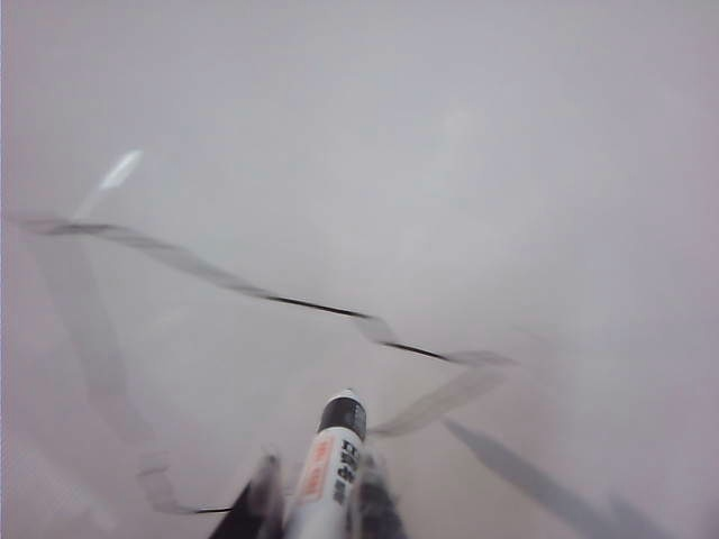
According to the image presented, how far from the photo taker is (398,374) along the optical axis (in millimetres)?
259

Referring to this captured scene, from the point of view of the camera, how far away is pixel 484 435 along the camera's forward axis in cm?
26.2

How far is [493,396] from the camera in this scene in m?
0.250

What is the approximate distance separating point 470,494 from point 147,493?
23.0 cm

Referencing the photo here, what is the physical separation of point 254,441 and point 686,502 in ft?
0.761

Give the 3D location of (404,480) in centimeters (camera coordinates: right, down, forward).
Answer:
(2.2, 12.1, 29.3)

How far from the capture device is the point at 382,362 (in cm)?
25.8

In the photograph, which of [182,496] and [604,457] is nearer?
[604,457]

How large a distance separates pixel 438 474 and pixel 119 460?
0.225 meters

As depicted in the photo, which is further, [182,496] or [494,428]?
[182,496]

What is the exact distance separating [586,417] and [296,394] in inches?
5.84

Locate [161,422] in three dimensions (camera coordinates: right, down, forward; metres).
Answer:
(-0.129, 0.098, 0.325)

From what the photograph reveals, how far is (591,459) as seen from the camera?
0.252 meters

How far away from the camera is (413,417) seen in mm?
269

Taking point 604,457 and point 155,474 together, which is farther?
point 155,474

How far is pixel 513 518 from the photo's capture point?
0.284 m

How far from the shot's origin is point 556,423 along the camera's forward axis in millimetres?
247
